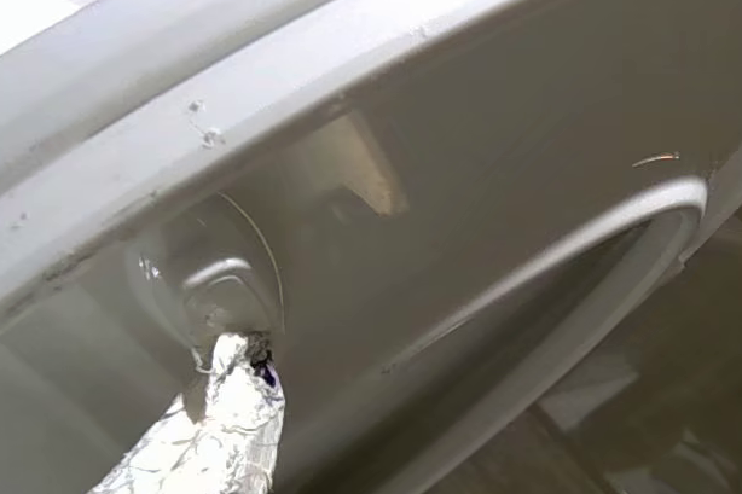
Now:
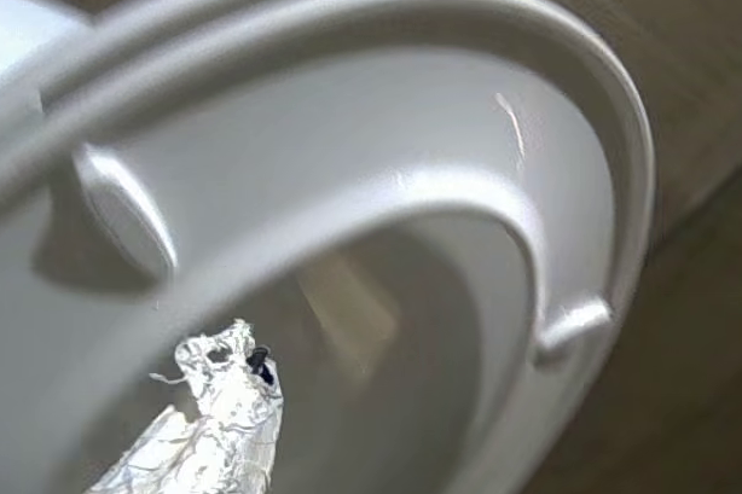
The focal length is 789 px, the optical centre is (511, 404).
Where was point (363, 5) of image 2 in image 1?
out of view
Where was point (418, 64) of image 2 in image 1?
out of view
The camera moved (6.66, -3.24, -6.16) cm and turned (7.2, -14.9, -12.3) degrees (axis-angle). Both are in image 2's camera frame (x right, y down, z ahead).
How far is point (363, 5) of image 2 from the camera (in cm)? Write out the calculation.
Same point in image 1: out of view, so can't triangulate
Depth ≈ 24.0 cm
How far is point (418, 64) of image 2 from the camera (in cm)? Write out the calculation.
Same point in image 1: out of view, so can't triangulate
Depth ≈ 27.0 cm
